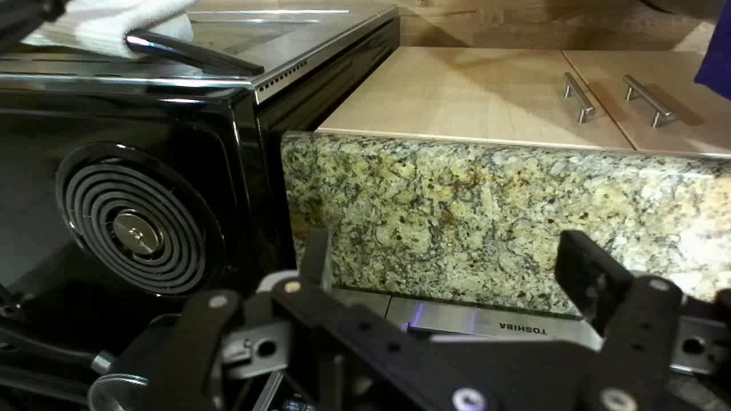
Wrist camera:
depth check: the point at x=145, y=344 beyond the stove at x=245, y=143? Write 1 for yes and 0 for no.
1
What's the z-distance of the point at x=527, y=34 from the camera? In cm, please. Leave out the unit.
114.5
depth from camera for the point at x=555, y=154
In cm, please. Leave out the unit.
42.0
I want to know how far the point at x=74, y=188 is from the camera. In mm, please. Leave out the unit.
509
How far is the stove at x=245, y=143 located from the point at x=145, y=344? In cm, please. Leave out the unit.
32.0
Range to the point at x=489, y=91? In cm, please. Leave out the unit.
73.9
